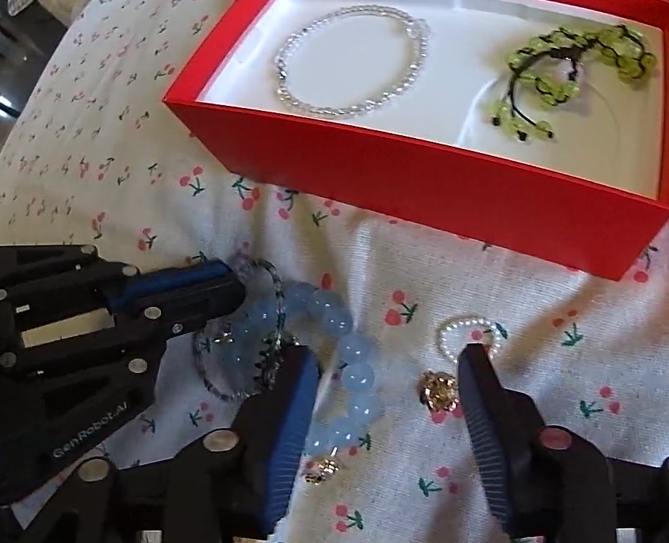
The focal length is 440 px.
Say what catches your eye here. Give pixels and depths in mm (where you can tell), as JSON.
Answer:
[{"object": "blue bead bracelet", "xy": [348, 325]}, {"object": "pearl ring", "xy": [461, 325]}, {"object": "thin seed-bead bracelet", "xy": [276, 292]}, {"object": "clear crystal bracelet", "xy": [352, 63]}, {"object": "red box", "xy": [423, 185], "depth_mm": 133}, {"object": "green bead bracelet", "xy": [572, 71]}]

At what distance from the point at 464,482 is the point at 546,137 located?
0.119m

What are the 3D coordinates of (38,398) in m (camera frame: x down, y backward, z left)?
(0.041, -0.112, 0.094)

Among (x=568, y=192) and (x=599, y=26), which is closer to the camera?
(x=568, y=192)

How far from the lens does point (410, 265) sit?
161 mm

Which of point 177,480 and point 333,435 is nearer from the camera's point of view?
point 177,480

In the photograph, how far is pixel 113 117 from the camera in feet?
0.907

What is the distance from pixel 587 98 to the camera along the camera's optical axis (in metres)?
0.119

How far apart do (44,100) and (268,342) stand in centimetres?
40.1

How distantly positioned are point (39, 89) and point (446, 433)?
0.525m

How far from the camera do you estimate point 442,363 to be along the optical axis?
0.153 meters

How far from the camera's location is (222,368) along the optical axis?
0.186m

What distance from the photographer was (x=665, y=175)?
0.307 feet

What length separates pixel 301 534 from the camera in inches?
5.87

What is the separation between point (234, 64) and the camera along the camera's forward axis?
172mm

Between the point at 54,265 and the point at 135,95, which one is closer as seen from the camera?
the point at 54,265

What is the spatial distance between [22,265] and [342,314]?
0.481ft

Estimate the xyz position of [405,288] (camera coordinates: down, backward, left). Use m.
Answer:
(0.006, -0.161, -0.026)
